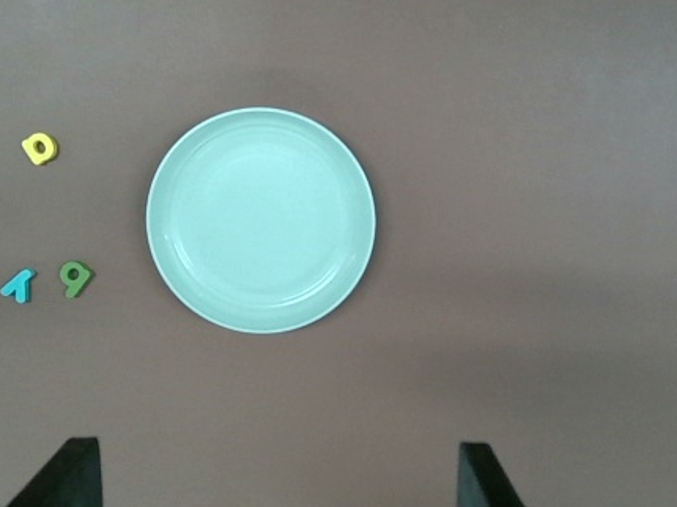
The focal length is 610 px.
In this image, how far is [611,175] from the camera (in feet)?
1.816

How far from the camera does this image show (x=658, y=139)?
54.8 cm

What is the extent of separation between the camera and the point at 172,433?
1.952 feet

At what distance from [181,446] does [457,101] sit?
1.372ft

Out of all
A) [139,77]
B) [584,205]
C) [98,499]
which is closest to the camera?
[98,499]

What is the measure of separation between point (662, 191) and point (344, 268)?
299 millimetres

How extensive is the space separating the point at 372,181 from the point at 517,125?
0.138 m

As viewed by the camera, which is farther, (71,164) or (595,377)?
(595,377)

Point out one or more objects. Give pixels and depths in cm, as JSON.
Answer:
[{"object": "green plate", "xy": [260, 219], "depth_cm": 54.8}]

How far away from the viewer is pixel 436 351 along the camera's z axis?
58.4 centimetres

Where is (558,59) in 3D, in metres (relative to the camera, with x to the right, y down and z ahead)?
(0.192, -0.170, 0.530)

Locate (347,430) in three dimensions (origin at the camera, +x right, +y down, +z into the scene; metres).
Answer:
(0.008, 0.172, 0.599)

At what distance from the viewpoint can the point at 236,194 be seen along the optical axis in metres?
0.543

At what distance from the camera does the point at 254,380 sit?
23.04 inches

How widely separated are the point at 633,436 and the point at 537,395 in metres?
0.108

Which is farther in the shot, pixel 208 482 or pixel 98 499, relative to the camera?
pixel 208 482

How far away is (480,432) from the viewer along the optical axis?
0.603 metres

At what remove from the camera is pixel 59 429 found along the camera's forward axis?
0.591m
